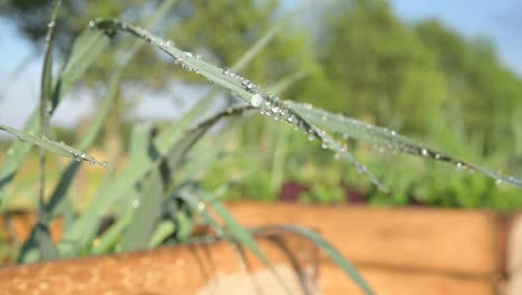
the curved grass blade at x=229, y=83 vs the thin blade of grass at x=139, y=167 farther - the thin blade of grass
